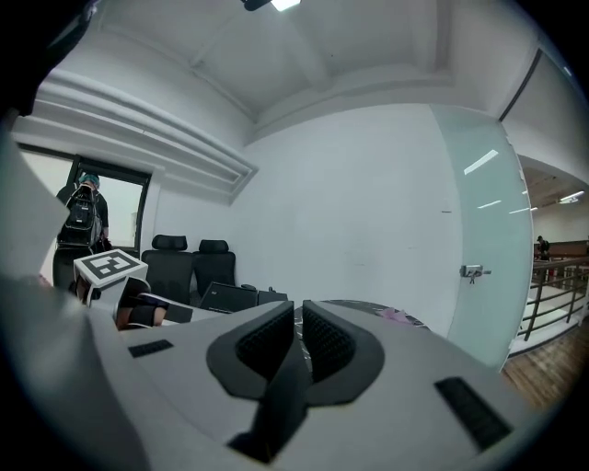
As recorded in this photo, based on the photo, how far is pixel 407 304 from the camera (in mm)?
796

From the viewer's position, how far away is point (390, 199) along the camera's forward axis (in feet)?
3.041

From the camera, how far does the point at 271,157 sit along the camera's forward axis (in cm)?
151.1

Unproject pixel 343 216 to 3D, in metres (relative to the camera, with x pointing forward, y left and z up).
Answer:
(1.089, -0.371, 0.136)

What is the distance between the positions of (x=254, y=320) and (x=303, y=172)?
1.388 metres

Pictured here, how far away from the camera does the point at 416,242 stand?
32.25 inches

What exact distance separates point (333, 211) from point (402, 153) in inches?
30.30

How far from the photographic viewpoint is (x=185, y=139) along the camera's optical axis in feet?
3.234

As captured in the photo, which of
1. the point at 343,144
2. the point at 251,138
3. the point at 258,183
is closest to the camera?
the point at 343,144

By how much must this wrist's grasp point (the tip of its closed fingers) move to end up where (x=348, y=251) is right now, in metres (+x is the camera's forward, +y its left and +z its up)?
(0.945, -0.404, -0.090)

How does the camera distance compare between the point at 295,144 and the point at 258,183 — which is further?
the point at 258,183

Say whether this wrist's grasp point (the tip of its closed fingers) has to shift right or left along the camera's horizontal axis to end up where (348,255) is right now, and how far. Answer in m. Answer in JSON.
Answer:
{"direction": "right", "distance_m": 0.403}

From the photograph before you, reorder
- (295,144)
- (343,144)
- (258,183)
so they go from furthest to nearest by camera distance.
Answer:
1. (258,183)
2. (295,144)
3. (343,144)

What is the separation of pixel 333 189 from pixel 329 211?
188 millimetres

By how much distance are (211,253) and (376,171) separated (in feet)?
6.091

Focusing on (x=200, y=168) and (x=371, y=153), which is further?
(x=200, y=168)

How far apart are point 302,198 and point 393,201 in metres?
0.775

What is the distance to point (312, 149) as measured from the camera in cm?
126.9

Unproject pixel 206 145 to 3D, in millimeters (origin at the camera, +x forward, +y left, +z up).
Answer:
(1174, 966, 930)

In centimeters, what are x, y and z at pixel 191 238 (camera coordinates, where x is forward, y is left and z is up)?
(135.2, 119.8, -6.0)

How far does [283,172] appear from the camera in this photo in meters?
1.405

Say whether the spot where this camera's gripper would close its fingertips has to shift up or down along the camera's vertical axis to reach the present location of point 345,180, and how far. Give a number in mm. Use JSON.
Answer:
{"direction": "up", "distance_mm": 499}

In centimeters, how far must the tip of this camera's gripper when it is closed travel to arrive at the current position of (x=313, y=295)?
115.7

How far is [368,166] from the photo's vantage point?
1.015m

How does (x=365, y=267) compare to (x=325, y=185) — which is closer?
(x=365, y=267)

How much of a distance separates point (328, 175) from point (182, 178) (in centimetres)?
159.3

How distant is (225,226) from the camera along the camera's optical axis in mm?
1739
